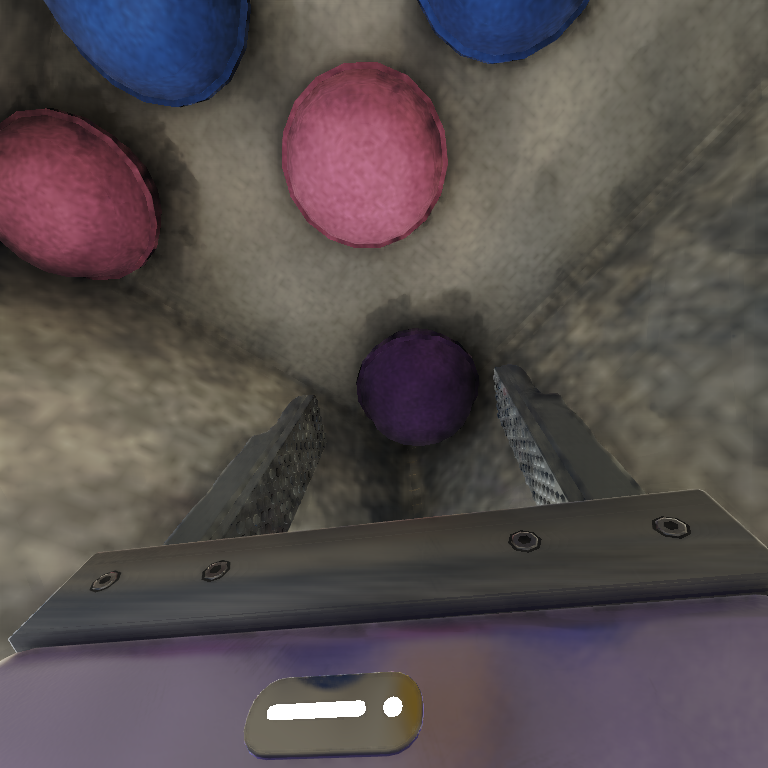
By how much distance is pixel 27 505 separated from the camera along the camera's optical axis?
0.125 meters

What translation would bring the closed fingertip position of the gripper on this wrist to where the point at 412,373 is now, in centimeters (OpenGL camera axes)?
(0.3, 1.5, -0.8)

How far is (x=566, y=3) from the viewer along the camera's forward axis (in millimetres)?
125

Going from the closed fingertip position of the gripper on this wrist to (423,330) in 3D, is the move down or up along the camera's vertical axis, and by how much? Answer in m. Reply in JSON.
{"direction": "up", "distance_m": 0.037}

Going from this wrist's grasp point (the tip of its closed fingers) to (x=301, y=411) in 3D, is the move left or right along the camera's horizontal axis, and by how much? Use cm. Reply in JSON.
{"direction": "left", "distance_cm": 4.3}

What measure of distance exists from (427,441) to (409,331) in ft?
0.185

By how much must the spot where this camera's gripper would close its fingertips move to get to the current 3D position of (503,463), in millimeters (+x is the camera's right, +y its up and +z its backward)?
(45, -27, -10)

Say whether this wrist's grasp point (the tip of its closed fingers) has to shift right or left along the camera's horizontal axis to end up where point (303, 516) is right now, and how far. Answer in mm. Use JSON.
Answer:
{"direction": "left", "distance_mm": 45}

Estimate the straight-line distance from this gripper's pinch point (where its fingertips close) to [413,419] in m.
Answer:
0.015

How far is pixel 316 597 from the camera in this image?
0.201 ft

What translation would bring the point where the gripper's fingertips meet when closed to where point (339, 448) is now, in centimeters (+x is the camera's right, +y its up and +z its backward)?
(-3.5, -2.6, -5.0)

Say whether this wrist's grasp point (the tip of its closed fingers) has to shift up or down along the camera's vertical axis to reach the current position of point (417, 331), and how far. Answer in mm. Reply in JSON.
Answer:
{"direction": "up", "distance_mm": 35}

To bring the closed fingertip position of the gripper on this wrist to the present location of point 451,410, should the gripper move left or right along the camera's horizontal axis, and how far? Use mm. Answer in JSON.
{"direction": "right", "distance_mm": 22}

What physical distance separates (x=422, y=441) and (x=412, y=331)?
5.4 cm

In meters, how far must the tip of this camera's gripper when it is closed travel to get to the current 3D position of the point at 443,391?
0.021

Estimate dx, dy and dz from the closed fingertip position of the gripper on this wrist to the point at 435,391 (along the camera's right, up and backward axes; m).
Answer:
(0.014, 0.006, -0.008)

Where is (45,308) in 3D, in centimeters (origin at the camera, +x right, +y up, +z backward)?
(-14.3, 3.2, -17.9)

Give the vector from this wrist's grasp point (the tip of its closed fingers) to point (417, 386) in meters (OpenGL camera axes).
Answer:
(0.005, 0.009, -0.007)

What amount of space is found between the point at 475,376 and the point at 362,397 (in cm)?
5.9

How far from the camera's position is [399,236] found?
177 mm
